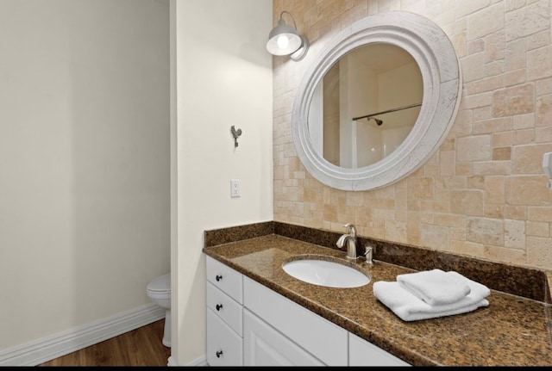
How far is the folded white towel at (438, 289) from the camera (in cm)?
77.7
